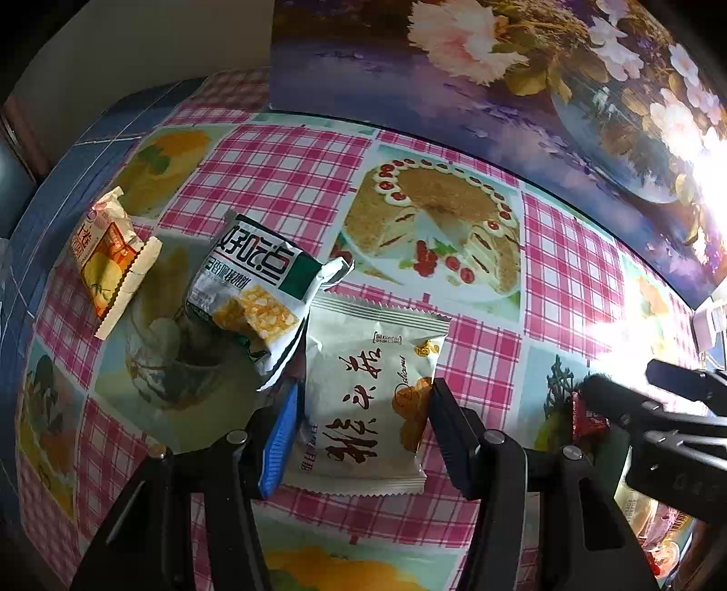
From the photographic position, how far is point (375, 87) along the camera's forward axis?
0.544ft

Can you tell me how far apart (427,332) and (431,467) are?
6.6 cm

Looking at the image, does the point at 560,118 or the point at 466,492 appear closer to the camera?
the point at 466,492

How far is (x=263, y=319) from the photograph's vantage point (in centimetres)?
10.7

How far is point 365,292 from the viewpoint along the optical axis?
0.144 m

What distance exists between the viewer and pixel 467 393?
0.130 m

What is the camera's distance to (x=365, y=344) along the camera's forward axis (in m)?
0.120

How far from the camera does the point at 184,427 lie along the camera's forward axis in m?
0.114

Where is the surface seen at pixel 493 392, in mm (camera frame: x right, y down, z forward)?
(69, 42, 131)

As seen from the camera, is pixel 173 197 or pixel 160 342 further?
pixel 173 197

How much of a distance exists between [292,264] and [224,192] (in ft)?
0.331

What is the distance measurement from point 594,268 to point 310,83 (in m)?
0.279

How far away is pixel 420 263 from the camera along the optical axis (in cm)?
15.2

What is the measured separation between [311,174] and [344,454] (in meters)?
0.167

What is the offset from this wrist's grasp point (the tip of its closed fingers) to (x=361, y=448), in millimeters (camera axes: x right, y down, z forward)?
(0, 19, -29)

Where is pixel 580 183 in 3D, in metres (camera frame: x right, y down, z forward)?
(0.187, -0.111, 0.166)

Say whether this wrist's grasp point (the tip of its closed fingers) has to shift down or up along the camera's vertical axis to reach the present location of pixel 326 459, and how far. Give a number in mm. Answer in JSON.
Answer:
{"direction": "down", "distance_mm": 25}

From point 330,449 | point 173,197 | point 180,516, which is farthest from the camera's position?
point 173,197

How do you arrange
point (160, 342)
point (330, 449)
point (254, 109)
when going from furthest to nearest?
point (254, 109), point (160, 342), point (330, 449)

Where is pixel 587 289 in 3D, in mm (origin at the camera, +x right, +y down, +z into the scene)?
(169, -17, 158)

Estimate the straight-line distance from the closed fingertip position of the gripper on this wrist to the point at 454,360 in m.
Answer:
0.048

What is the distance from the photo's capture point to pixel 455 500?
111mm

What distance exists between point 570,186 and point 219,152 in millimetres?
296

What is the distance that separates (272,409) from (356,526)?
76 millimetres

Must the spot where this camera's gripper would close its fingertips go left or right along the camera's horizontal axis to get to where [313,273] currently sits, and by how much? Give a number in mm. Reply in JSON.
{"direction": "left", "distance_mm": 20}

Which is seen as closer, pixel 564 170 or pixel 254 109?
pixel 564 170

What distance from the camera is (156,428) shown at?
11.1 cm
